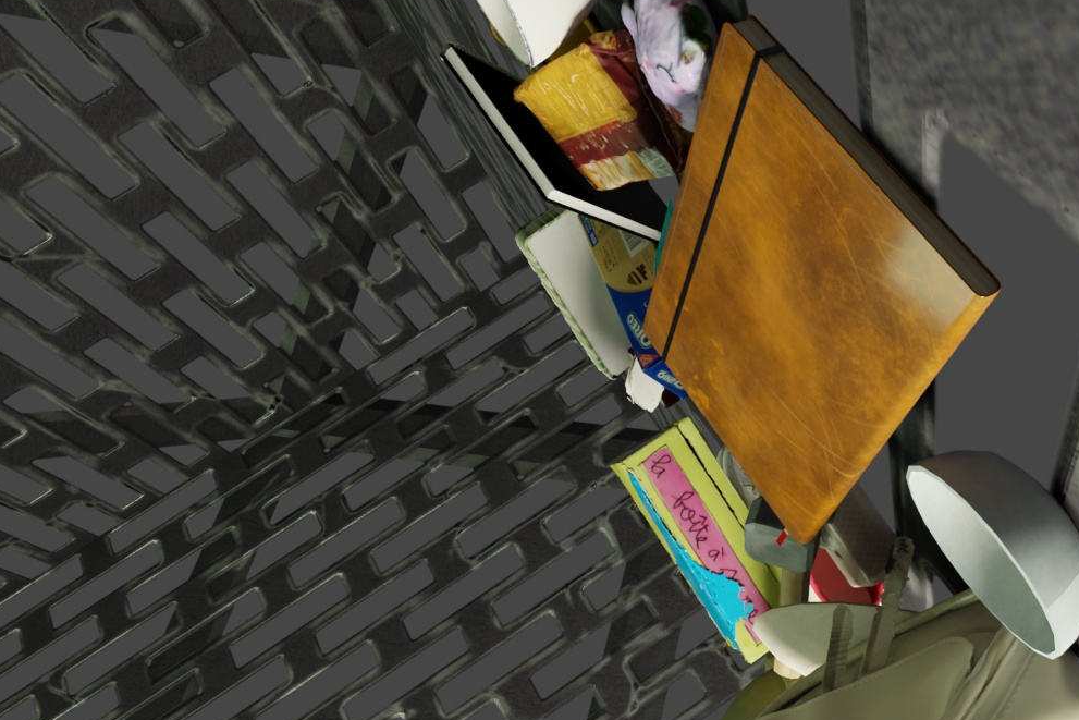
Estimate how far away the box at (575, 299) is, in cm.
112.9
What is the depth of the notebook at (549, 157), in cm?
75.8
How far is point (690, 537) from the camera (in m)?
0.903
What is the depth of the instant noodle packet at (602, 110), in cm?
63.9
